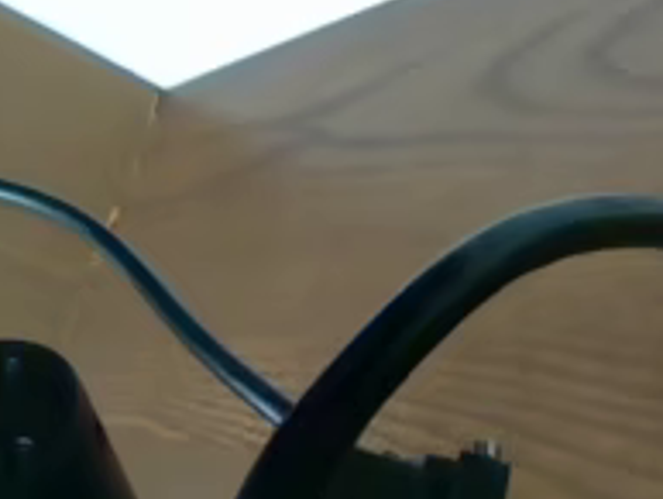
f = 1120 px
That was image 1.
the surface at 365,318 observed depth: 27.9 in.
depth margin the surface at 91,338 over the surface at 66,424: 32.6 in.
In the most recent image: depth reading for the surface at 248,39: 39.1 in.
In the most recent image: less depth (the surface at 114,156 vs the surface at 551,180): The surface at 551,180.
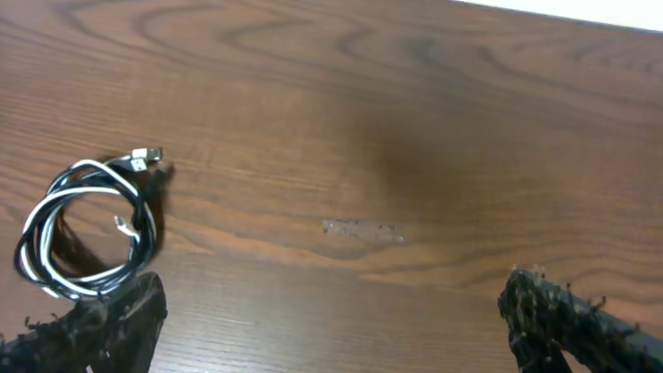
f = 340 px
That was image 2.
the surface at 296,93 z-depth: 14.8 in.
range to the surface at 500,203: 13.6 in.
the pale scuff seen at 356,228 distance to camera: 13.2 in.
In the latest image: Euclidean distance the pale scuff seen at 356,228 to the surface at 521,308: 9.8 in.
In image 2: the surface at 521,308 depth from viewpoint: 3.4 in.
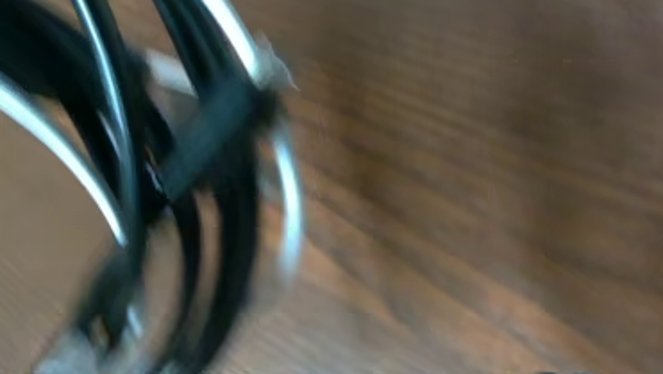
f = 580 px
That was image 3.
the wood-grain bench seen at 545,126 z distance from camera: 9.4 in.
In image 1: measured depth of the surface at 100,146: 44.0 in.
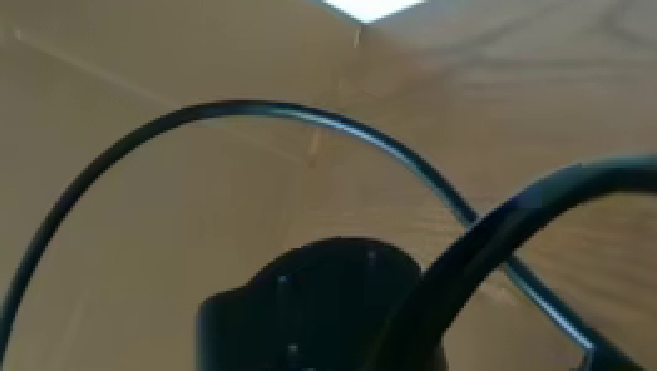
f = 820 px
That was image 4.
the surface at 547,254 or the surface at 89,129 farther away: The surface at 89,129.
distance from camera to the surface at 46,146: 39.6 in.
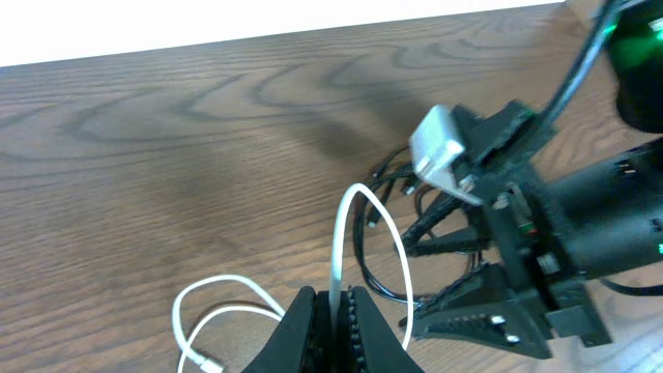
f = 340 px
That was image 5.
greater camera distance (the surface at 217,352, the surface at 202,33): The surface at 202,33.
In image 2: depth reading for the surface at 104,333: 2.7 in.
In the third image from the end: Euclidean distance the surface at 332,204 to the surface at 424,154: 1.7 in.
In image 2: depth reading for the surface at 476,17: 16.2 in.
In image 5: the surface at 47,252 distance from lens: 11.9 in.
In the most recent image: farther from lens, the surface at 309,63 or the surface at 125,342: The surface at 309,63.
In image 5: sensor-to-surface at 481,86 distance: 22.5 in.
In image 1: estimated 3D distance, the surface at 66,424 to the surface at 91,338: 33.4 in.
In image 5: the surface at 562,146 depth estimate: 22.0 in.
